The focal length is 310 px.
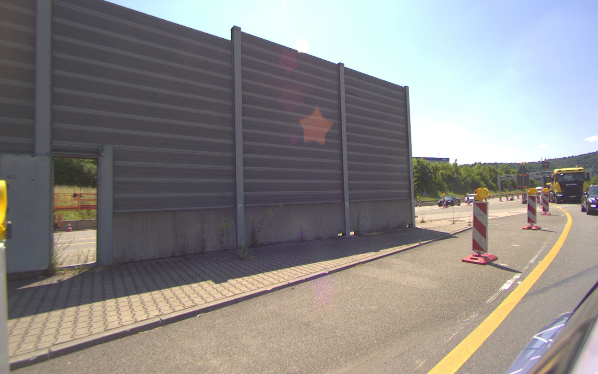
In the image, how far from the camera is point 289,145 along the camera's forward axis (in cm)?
924

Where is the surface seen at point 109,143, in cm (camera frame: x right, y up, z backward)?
(-385, 79, -642)

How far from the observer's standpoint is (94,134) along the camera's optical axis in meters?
6.24

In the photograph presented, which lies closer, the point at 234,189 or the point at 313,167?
the point at 234,189

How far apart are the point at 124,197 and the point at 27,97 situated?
2.38 meters

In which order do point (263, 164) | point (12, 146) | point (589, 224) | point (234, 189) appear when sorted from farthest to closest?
point (589, 224) → point (263, 164) → point (234, 189) → point (12, 146)

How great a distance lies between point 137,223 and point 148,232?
1.00ft

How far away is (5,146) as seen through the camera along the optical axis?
544 cm

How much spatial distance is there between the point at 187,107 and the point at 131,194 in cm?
233

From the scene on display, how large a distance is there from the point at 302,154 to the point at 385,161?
4132 mm

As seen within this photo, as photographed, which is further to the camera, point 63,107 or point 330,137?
point 330,137

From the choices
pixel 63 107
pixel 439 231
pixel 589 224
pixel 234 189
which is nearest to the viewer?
pixel 63 107

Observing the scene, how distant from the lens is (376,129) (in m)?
11.9

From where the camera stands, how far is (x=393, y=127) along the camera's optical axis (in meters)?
12.5

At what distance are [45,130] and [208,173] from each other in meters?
3.23

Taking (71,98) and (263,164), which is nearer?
(71,98)

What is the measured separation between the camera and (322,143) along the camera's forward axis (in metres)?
10.1

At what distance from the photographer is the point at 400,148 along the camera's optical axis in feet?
41.7

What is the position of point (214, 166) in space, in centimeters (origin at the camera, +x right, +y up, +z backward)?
(-202, 41, -777)

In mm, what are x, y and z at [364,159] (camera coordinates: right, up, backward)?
(2537, 842, -11281)

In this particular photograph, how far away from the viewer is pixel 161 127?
7030mm

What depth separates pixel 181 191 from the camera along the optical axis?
7.25m

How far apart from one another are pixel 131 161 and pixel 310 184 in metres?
5.03
